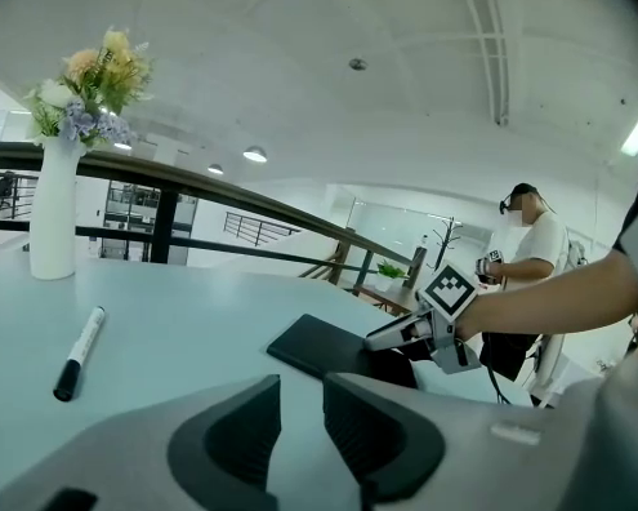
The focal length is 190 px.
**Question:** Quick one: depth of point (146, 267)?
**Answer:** Around 36 centimetres

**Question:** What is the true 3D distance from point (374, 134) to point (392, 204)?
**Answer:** Around 210 centimetres

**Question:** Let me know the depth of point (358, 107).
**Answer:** Around 337 centimetres

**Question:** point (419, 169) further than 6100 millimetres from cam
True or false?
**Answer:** False

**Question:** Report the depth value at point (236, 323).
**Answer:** Around 29 centimetres

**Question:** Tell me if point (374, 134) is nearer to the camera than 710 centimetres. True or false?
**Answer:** True

